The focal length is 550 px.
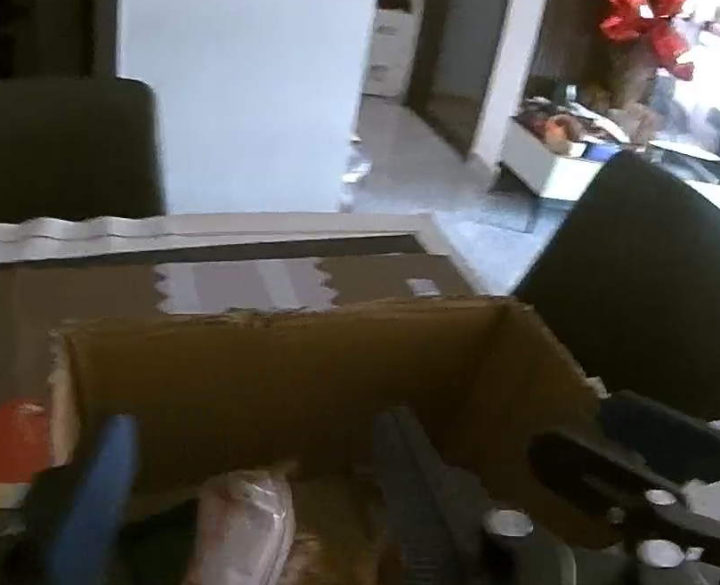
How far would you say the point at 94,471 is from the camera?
87 millimetres

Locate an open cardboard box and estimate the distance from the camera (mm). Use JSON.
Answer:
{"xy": [311, 377], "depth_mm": 268}

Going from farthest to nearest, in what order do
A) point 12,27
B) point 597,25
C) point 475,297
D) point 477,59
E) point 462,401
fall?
point 477,59 > point 597,25 > point 12,27 > point 462,401 > point 475,297

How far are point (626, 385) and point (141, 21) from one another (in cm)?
115.3

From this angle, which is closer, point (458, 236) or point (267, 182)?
point (267, 182)

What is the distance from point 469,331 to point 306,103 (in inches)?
44.73

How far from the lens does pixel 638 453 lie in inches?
6.45

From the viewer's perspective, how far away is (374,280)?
54.0 cm

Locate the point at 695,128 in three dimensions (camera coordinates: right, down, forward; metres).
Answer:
(2.193, -0.989, 2.908)

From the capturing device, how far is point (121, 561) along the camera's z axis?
250 mm

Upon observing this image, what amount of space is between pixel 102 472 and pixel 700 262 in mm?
737

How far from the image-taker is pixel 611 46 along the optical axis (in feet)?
7.338

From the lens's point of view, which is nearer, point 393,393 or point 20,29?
point 393,393

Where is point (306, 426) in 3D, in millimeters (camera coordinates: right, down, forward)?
(-28, 74, 294)

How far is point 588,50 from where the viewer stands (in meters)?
2.247

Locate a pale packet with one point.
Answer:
[242,564]

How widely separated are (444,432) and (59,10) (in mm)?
1313

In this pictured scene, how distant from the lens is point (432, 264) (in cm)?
58.6

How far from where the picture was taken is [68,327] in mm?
202
